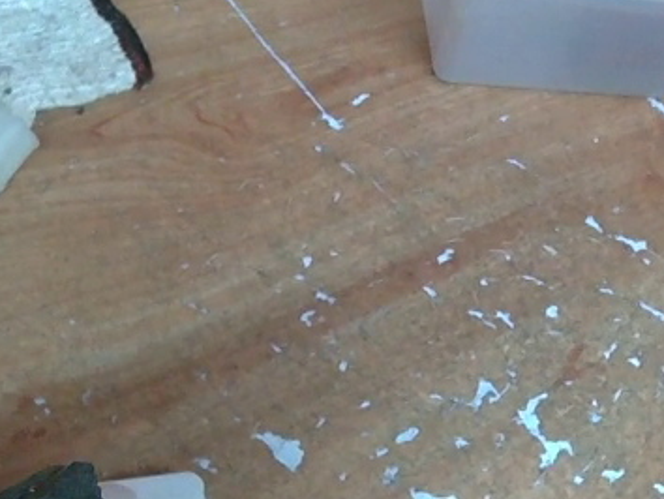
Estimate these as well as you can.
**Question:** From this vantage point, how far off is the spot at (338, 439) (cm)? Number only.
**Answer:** 25.8

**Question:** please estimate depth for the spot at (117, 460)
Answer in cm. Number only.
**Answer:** 24.8

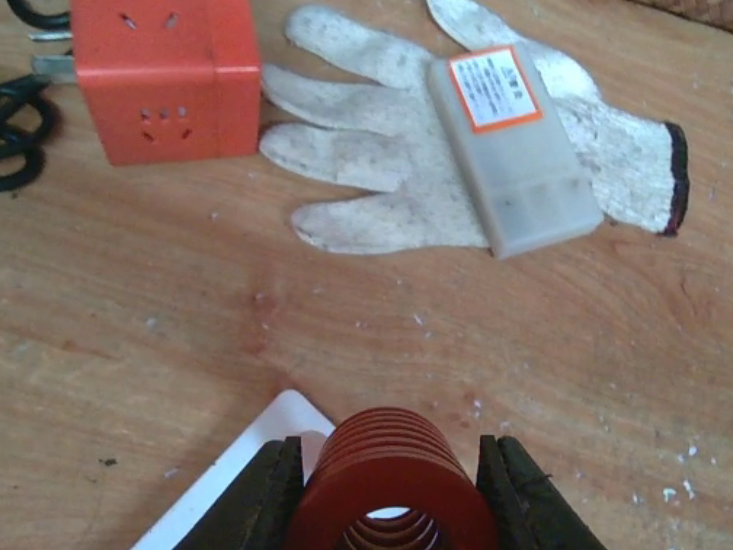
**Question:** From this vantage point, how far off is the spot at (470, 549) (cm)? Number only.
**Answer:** 8.4

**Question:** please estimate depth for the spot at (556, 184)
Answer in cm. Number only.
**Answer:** 24.3

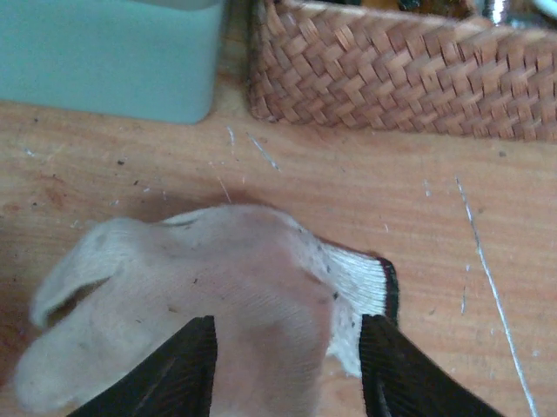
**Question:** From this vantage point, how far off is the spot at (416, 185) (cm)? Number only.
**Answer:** 22.8

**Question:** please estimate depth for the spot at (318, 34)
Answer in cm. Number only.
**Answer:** 16.4

